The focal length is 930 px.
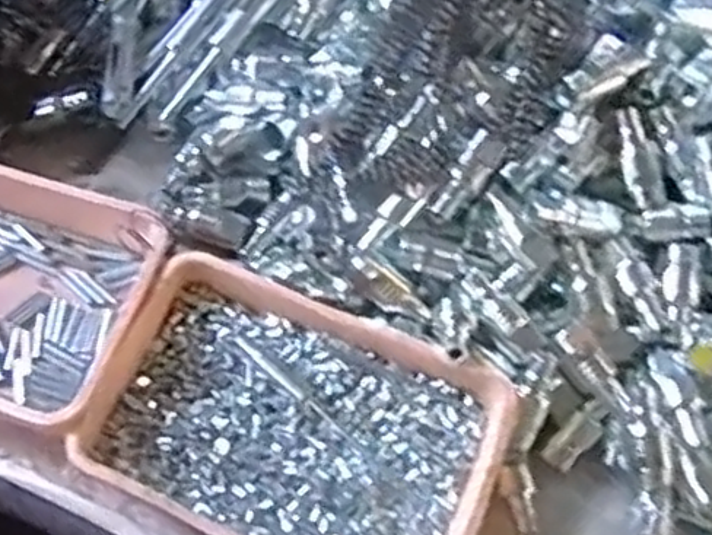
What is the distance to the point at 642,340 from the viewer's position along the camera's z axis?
1.697ft

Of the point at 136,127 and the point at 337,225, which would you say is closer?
the point at 337,225

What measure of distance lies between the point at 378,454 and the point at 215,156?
20.7 centimetres

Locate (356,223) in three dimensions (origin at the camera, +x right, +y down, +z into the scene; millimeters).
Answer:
(-1, -24, 521)

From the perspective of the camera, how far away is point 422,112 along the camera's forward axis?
52.6 cm

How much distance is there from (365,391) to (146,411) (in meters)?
0.118

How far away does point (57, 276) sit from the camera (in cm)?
54.0

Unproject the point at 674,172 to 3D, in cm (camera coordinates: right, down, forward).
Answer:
(16.6, -4.9, 52.3)

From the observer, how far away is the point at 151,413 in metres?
0.488

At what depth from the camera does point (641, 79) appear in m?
0.523

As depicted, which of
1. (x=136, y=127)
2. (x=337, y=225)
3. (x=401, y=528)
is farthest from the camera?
(x=136, y=127)

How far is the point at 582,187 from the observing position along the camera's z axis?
0.518 meters

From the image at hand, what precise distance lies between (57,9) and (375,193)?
254 mm

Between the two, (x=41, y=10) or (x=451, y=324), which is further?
(x=41, y=10)

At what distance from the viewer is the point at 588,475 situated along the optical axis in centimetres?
50.6

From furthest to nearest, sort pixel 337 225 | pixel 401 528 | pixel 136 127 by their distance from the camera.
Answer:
pixel 136 127
pixel 337 225
pixel 401 528

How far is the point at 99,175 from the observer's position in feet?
1.893

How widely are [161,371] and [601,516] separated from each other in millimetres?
246

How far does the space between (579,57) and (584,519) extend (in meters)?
0.244

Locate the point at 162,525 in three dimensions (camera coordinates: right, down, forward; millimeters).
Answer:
(-99, 133, 465)

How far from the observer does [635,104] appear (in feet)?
1.736

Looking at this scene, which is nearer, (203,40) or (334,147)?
(334,147)

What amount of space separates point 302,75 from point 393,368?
19.7cm
